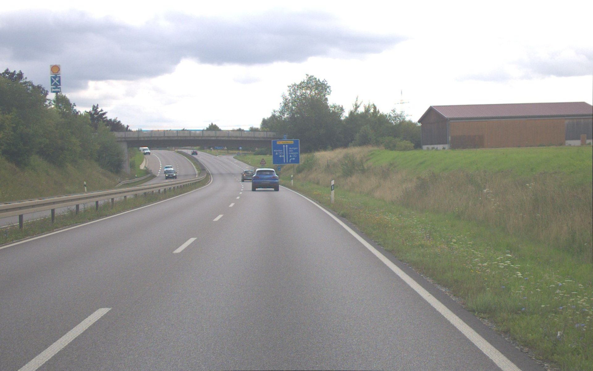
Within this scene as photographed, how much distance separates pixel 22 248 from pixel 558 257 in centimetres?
1022

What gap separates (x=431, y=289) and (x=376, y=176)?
58.8 metres

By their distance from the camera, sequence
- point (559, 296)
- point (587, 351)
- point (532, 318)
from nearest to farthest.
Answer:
point (587, 351), point (532, 318), point (559, 296)

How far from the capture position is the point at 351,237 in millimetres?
23411

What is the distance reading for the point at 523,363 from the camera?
8.33 m

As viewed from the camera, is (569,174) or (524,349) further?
(569,174)

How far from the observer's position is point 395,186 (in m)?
57.0

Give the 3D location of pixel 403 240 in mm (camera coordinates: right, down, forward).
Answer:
(2190, 1181, 21284)

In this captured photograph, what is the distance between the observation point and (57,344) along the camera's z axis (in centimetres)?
922

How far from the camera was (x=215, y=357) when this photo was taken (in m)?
8.55

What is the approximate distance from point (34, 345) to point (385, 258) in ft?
30.9

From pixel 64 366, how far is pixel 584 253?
42.9 feet

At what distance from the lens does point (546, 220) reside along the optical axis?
77.9 ft

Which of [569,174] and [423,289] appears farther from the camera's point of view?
[569,174]

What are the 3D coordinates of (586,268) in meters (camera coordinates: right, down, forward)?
(4.78, 1.42, 17.35)

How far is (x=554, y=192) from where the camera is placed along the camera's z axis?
26252 mm

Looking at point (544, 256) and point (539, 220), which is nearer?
point (544, 256)

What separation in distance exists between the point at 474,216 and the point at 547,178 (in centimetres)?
233

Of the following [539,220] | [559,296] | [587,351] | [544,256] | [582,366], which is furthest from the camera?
[539,220]

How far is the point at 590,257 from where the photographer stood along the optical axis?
1897 cm

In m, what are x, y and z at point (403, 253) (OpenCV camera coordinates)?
(1.95, 1.28, 18.91)

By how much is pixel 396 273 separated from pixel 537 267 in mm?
2626

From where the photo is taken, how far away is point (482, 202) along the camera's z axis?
105 ft
